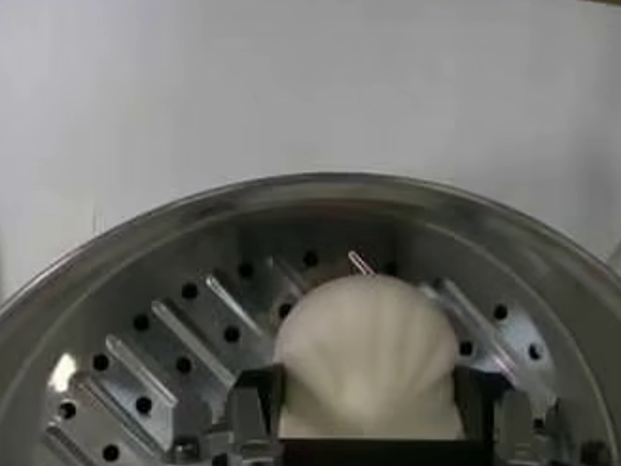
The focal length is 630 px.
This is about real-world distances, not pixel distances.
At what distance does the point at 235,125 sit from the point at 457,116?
0.499ft

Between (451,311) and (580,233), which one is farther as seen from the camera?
(580,233)

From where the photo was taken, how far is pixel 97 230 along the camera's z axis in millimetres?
399

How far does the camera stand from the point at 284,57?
0.415 m

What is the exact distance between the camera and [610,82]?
0.449 m

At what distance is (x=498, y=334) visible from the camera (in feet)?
0.898

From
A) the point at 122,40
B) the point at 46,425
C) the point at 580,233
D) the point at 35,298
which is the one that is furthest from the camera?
the point at 580,233

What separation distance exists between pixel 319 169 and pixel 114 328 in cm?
20.0

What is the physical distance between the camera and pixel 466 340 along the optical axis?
0.893 ft

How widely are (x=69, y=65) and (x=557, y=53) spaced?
0.332 meters

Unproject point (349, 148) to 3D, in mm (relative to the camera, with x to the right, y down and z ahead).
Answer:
(26, -56, 421)

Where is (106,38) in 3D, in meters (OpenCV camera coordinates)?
(-0.127, -0.121, 0.400)

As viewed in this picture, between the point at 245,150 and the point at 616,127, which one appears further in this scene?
the point at 616,127

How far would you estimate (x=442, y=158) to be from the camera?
1.410ft

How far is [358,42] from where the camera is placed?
1.386ft

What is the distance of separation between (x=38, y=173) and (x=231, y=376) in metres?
0.212

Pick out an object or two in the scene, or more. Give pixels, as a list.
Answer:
- held bun (364, 360)

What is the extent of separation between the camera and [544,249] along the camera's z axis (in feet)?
0.702
